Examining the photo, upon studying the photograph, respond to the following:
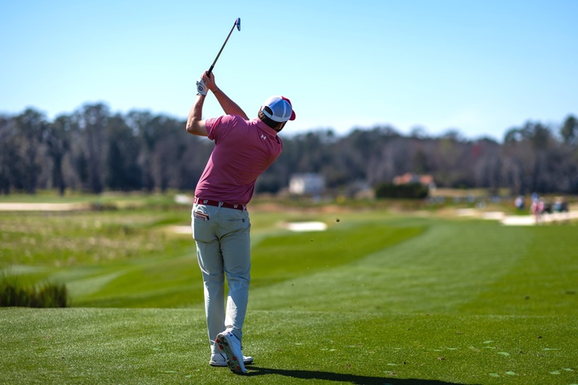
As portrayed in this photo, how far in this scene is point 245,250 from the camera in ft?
19.8

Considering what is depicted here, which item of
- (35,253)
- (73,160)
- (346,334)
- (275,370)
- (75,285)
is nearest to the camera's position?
(275,370)

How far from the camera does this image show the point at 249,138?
5875 millimetres

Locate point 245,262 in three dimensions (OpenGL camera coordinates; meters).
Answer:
(-0.38, -0.62, -6.04)

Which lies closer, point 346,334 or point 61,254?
point 346,334

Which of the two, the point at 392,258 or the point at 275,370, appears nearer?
the point at 275,370

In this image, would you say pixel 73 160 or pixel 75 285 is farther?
pixel 73 160

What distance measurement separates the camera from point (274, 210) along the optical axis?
71625 mm

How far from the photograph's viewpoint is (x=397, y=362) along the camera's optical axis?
6.11 metres

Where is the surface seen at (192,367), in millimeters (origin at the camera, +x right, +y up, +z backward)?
(-826, -1498, -5863)

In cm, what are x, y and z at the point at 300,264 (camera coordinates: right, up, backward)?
(38, -238, -2270)

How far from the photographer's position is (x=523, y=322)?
26.8ft

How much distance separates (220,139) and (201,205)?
59cm

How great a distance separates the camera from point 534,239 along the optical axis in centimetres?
2680

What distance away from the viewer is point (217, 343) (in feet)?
18.9

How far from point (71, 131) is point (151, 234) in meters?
8.61

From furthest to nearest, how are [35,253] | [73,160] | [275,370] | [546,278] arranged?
[73,160] > [35,253] > [546,278] > [275,370]

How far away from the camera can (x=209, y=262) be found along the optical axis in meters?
6.08

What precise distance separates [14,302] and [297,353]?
207 inches

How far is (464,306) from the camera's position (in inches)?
508

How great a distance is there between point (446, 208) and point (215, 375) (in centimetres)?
6693

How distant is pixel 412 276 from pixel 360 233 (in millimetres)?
15676

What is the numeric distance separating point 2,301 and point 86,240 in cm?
2771
